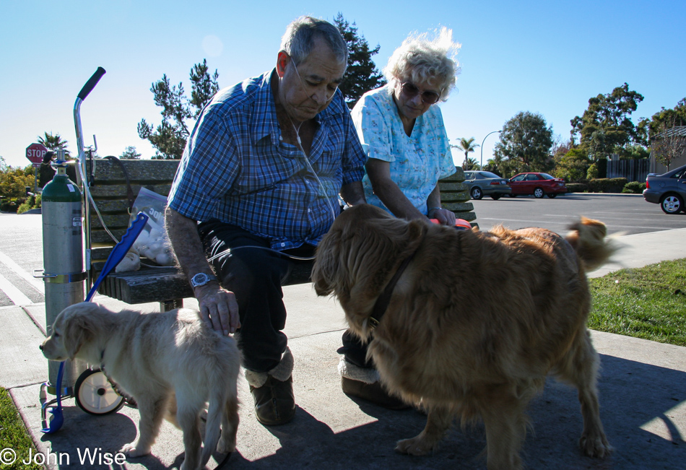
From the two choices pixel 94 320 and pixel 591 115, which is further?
pixel 591 115

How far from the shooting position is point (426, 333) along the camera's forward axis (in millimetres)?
1965

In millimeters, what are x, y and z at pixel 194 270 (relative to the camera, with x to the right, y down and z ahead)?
(-740, 176, 2324)

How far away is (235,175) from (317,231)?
2.12 feet

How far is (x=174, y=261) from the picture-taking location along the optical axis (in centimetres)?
319

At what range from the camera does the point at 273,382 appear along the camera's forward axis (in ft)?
8.59

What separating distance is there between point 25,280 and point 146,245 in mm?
4930

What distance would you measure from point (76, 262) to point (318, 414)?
5.48 ft

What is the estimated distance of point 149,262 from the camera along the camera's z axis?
10.6ft

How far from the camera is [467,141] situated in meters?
70.8

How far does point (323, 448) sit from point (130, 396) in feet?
3.52

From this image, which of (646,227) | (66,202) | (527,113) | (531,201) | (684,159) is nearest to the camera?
(66,202)

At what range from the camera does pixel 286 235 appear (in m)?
2.81

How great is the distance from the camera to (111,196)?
3400mm

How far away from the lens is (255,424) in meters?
2.66

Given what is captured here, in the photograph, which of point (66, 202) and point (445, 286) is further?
point (66, 202)

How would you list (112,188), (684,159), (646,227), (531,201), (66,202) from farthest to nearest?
(684,159), (531,201), (646,227), (112,188), (66,202)

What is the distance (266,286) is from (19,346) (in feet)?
8.55

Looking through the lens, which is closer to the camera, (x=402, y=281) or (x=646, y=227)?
(x=402, y=281)

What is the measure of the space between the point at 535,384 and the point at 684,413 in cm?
129

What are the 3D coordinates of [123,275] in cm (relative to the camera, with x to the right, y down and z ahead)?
(-130, 24, 276)

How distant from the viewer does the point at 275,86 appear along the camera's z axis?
9.32 feet

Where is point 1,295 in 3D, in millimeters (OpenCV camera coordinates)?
(-4200, 745, 5727)
